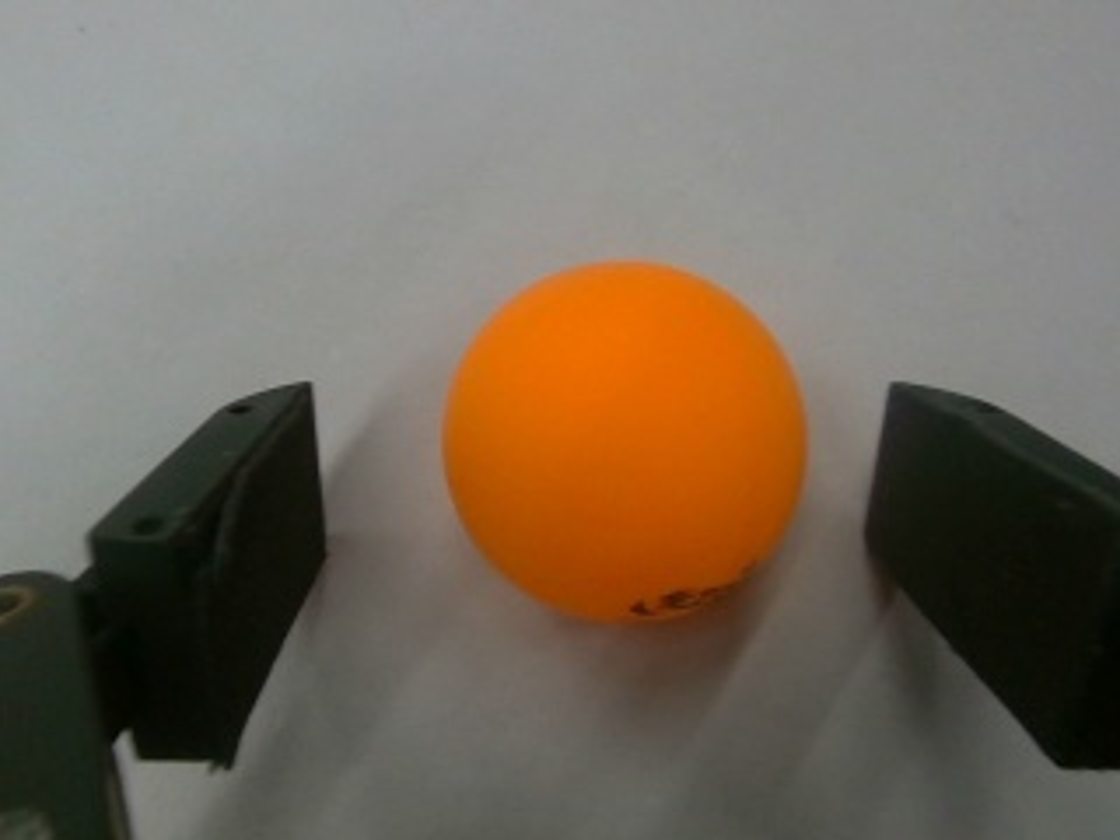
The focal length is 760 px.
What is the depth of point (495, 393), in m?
0.078
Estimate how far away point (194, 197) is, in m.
0.128
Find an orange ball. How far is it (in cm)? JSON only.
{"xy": [624, 435], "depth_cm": 7.2}
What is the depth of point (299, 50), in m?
0.141
